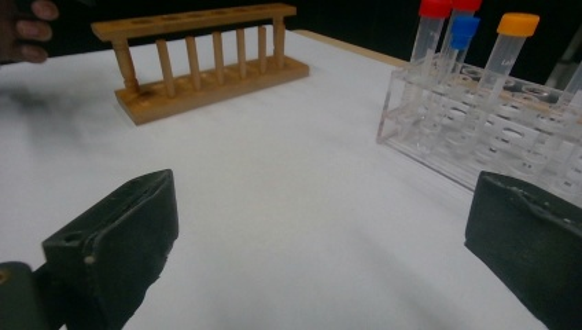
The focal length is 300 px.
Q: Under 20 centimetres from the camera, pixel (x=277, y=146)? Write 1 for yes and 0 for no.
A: 0
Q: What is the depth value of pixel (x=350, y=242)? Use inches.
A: 7.7 inches
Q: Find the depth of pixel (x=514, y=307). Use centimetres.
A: 16.2 centimetres
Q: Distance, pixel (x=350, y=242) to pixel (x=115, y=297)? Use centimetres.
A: 15.6 centimetres
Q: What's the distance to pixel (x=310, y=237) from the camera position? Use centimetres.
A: 19.7 centimetres
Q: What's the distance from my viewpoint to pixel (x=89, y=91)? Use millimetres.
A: 368 millimetres
